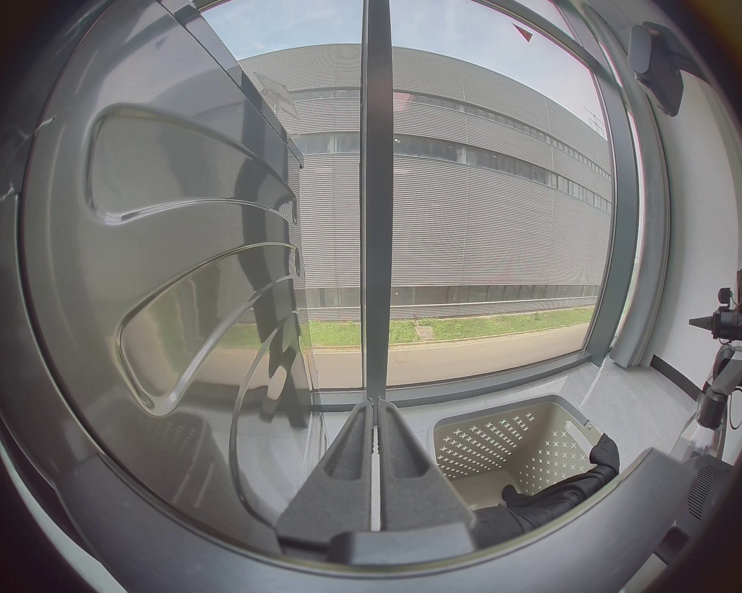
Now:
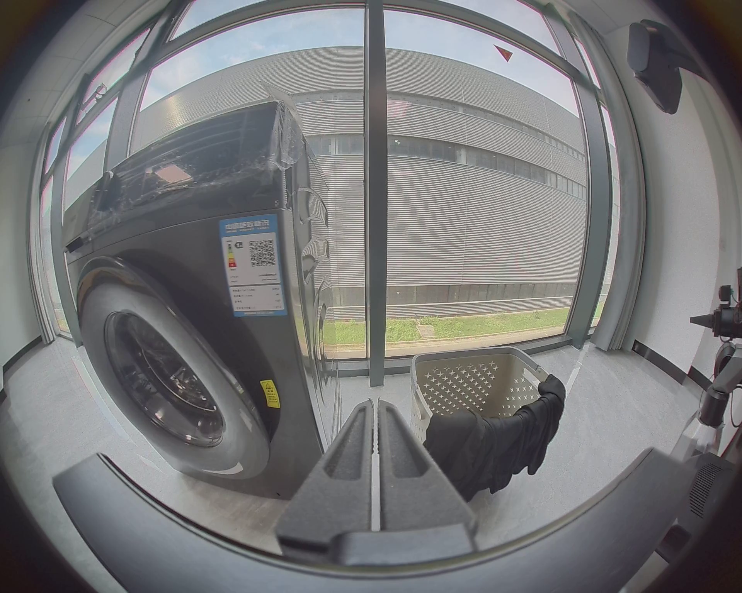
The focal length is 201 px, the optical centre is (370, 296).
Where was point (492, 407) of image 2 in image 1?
[519, 458]
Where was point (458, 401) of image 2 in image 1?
[479, 457]
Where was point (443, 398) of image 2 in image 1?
[461, 457]
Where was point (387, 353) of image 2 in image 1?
[388, 382]
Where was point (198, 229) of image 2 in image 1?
out of view
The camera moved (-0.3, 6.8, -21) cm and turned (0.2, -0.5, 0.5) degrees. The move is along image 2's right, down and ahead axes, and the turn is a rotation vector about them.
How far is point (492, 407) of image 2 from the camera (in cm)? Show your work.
Match in image 1: (519, 458)
Lens distortion: too large to triangulate
Depth by eye: about 59.8 cm
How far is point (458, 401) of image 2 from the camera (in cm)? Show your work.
Match in image 1: (479, 457)
Lens distortion: too large to triangulate
Depth by eye: about 61.2 cm
